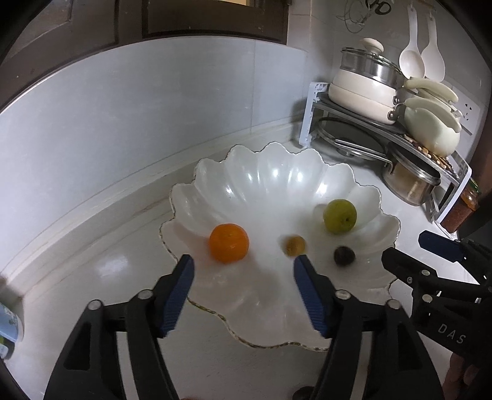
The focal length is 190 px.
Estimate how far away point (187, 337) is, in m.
0.156
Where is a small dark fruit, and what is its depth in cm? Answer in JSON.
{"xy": [344, 255], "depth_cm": 19.6}
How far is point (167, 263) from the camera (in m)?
0.216
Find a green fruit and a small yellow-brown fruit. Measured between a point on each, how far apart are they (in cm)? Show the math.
Green fruit: at (340, 216), depth ≈ 22.0 cm
Small yellow-brown fruit: at (295, 245), depth ≈ 22.5 cm
Difference in the image plane ≈ 6.9 cm
Depth difference = 22.5 - 22.0 = 0.5 cm
Straight-line distance = √(difference in the image plane² + depth difference²) = √(6.9² + 0.5²) = 6.9 cm
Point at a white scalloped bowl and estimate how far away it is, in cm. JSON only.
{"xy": [277, 185], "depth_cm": 29.1}
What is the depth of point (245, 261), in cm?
21.6
